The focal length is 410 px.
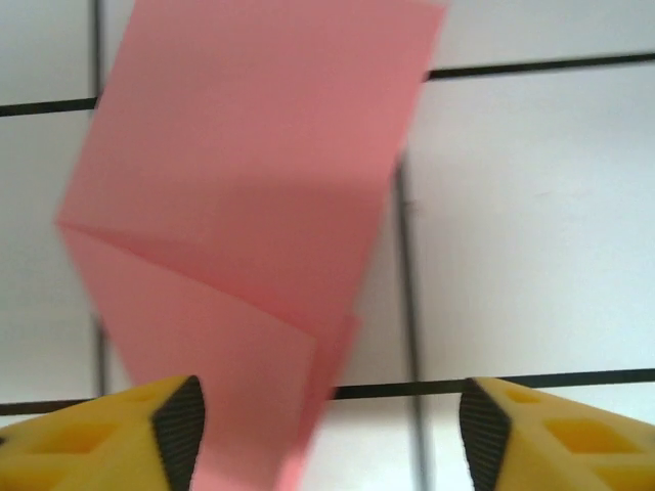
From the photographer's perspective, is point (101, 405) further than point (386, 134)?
No

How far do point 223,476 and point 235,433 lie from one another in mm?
14

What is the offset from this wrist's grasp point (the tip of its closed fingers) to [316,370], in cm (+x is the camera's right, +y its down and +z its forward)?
(-0.4, 0.4, 3.0)

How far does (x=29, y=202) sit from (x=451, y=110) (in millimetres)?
144

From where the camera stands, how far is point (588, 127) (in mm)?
128

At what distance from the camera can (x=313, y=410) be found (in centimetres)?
12.4

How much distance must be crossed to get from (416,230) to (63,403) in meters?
0.126

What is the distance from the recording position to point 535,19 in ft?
0.433

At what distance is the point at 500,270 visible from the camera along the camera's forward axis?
0.414ft

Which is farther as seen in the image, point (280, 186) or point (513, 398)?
point (280, 186)

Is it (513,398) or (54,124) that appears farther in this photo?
(54,124)

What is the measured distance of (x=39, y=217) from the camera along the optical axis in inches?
5.31

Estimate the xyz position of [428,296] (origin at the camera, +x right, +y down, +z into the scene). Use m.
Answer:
(0.032, 0.015, 0.127)

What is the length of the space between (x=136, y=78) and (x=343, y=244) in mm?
91

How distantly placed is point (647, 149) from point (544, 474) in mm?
114

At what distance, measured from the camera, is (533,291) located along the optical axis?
0.411ft

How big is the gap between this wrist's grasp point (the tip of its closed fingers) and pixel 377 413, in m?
0.038

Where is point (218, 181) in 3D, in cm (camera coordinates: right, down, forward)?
(-3.5, -2.1, 13.0)

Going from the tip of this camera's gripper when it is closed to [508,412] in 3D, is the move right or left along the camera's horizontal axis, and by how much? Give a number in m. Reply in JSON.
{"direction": "right", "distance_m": 0.033}

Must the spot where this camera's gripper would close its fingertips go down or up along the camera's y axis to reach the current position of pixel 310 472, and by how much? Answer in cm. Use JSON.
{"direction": "down", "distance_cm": 3.5}

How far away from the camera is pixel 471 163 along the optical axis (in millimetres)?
129

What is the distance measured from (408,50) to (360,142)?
3.5 cm

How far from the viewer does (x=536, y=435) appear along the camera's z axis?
66mm

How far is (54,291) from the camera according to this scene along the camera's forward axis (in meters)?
0.133

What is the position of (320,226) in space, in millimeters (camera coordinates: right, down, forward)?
(-2, -7, 128)
